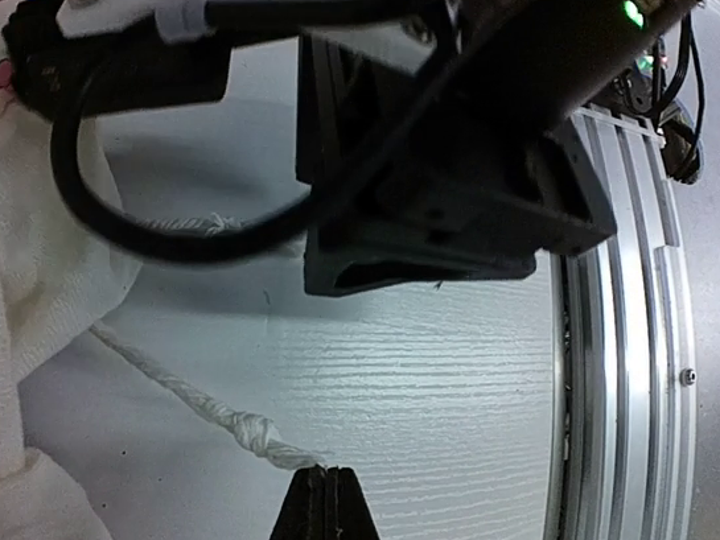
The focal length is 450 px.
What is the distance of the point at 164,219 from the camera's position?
0.19 meters

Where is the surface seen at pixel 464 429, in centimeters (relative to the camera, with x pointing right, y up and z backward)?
(5.0, -7.6, -20.1)

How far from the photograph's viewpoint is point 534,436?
210 mm

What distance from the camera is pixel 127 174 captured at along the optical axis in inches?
7.36

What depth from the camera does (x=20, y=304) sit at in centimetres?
10.2

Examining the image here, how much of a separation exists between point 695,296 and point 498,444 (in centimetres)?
17.9

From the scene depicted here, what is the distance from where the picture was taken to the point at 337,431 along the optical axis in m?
0.19

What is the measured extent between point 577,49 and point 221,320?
0.16 m

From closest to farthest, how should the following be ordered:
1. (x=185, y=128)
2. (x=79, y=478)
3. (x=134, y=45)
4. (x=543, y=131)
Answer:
(x=134, y=45)
(x=543, y=131)
(x=79, y=478)
(x=185, y=128)

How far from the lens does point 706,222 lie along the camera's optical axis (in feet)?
0.89

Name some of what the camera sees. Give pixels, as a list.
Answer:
- knotted white cord (252, 431)

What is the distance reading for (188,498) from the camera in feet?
0.54

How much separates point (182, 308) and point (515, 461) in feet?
0.57

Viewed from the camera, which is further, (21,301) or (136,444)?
(136,444)

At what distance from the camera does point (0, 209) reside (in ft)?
0.33

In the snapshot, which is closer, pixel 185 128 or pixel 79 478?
pixel 79 478

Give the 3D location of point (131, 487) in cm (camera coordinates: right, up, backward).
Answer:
(-9.5, -9.3, -15.8)

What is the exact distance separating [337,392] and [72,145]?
0.495 ft
